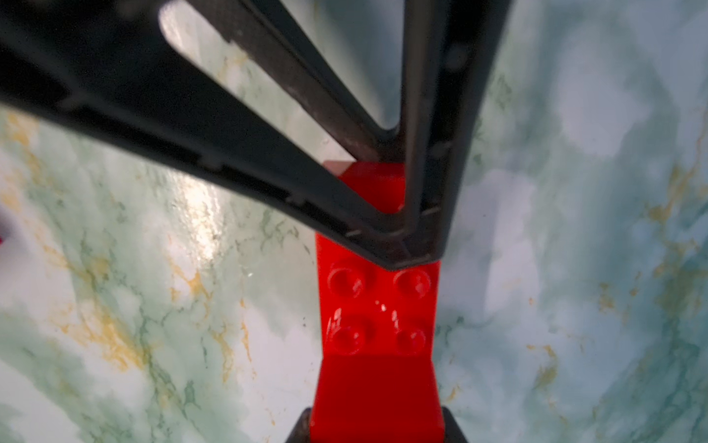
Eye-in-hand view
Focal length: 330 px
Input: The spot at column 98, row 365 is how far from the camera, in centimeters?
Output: 15 cm.
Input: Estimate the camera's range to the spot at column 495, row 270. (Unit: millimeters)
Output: 124 mm.
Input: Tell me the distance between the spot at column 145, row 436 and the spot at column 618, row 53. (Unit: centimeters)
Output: 24 cm.
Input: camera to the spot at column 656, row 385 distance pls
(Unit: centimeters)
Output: 14 cm.
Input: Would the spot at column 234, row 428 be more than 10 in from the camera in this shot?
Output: No.
